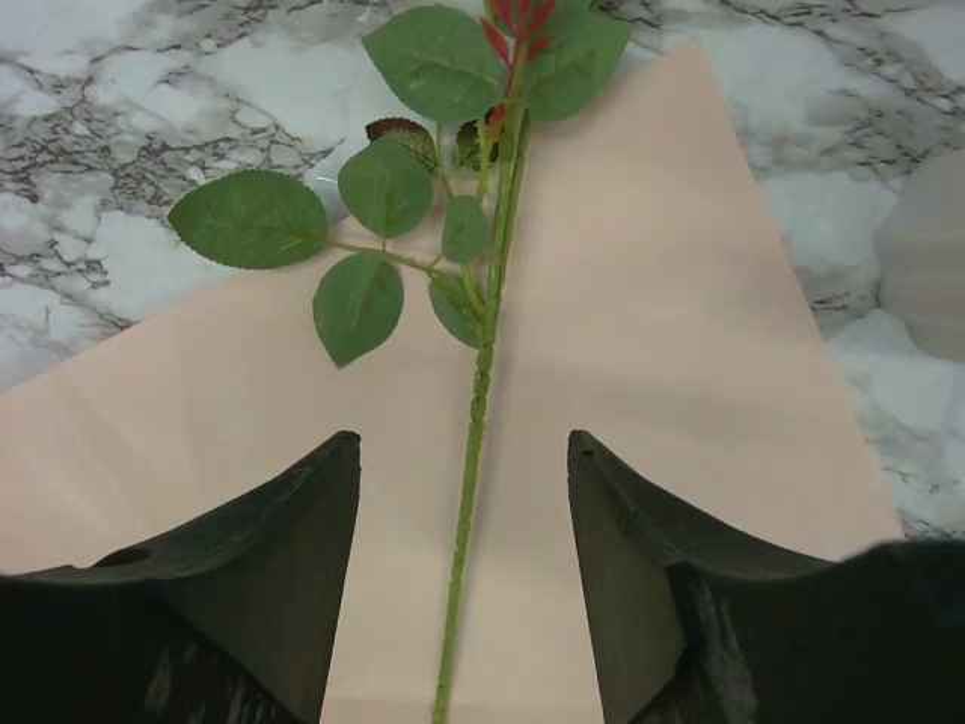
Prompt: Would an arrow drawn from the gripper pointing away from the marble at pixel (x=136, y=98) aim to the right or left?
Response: Right.

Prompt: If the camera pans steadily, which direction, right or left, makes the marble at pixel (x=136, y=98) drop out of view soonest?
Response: Right.

